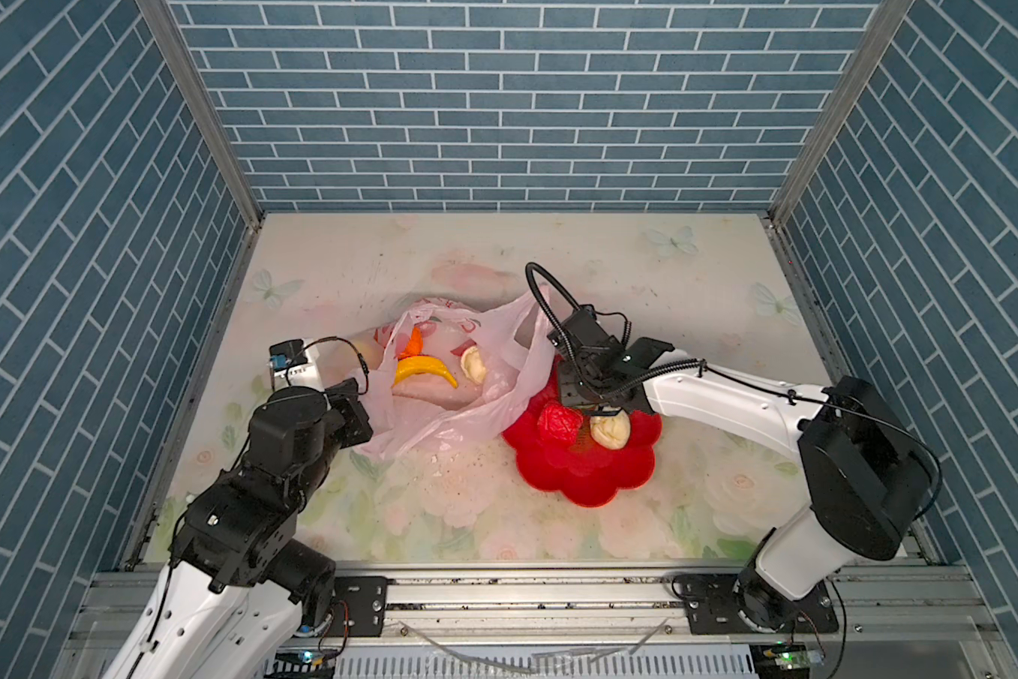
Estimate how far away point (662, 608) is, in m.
0.763
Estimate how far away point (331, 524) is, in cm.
82.4
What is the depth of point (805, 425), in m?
0.480
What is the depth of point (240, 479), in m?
0.538
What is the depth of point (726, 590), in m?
0.763
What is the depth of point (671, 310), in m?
1.082
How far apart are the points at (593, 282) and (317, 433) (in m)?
0.696
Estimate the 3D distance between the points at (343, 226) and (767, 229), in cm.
94.9
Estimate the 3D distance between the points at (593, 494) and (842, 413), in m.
0.397
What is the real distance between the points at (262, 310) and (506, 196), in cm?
56.3
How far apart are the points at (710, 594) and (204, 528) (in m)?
0.652
